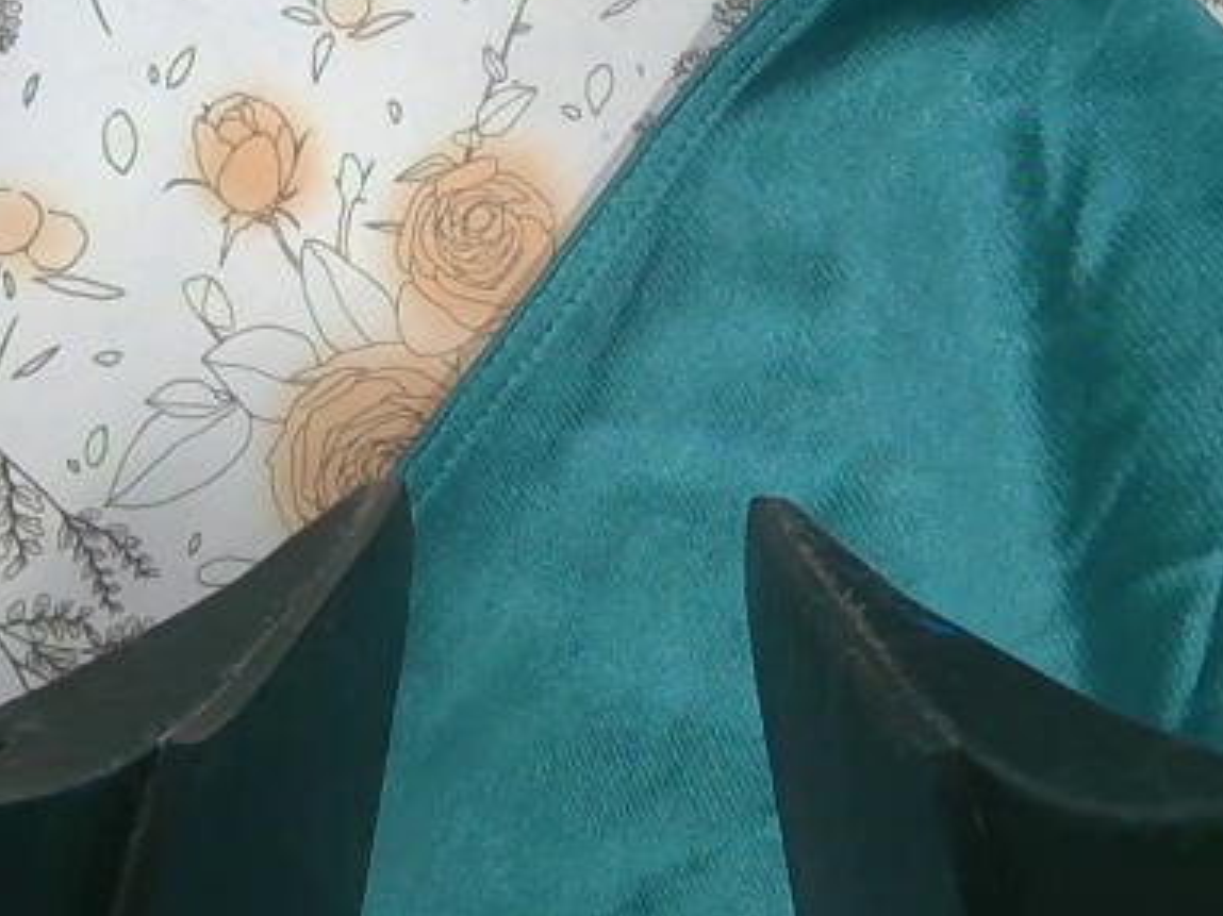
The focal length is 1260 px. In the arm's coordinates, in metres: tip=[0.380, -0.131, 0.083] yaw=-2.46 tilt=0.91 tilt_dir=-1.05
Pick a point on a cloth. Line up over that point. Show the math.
Cloth: at (1154, 390)
Going straight down, the gripper lands at: (501, 483)
Gap right in the image ≈ 0.123 m
Gap up in the image ≈ 0.016 m
Image right, in the arm's axes = (cos(yaw), sin(yaw)) = (cos(-2.46), sin(-2.46)) = (-0.777, -0.630)
Image up, in the arm's axes = (-sin(yaw), cos(yaw)) = (0.630, -0.777)
Move = gap right * image right + gap up * image up = 0.123 * (-0.777, -0.630) + 0.016 * (0.630, -0.777) = (-0.085, -0.090) m
Target = tip + move = (0.380, -0.131) + (-0.085, -0.090) = (0.295, -0.221) m
Distance to move = sqrt((-0.085)^2 + (-0.090)^2) = 0.124 m
Lined up already (within 0.02 m)? 0.124 >= 0.02, so no
